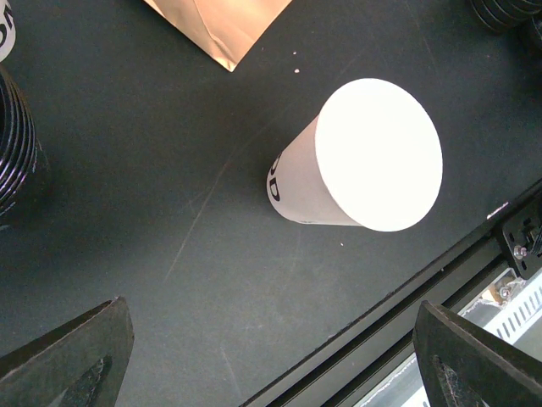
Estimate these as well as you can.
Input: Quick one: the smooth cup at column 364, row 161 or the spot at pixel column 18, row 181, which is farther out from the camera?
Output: the smooth cup at column 364, row 161
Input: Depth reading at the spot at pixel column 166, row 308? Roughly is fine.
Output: 24 centimeters
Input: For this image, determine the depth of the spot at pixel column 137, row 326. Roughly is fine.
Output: 23 centimeters
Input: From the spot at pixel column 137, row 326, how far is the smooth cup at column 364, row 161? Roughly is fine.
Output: 19 centimeters
